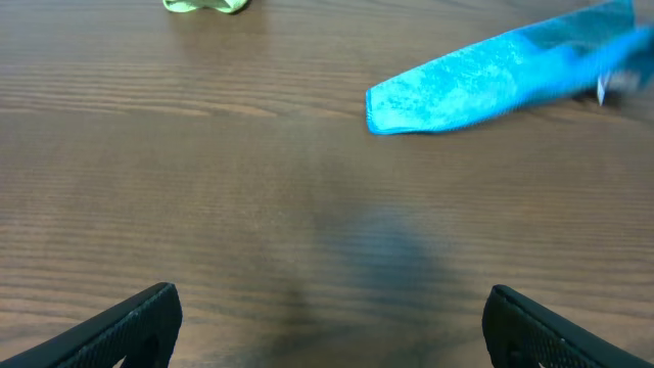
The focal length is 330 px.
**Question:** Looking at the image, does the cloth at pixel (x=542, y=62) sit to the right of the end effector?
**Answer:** yes

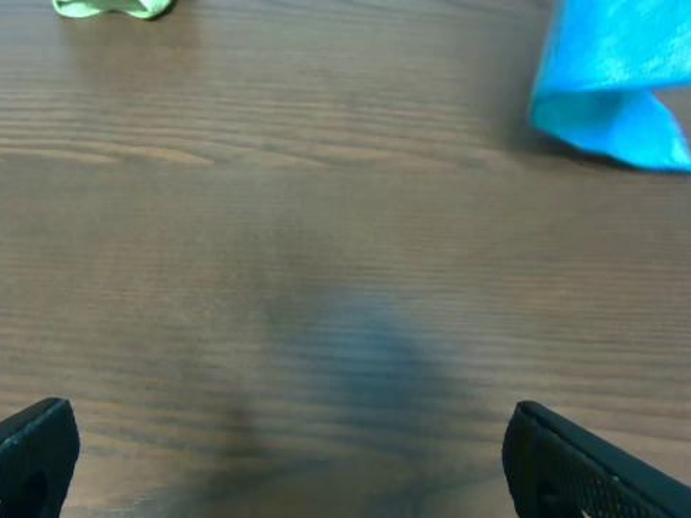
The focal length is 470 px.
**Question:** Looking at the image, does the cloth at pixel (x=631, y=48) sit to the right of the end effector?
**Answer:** yes

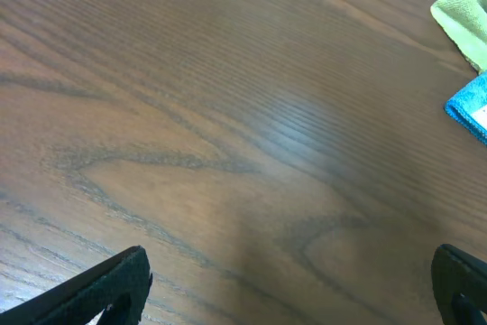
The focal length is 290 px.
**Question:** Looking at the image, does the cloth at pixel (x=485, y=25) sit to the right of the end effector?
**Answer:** yes

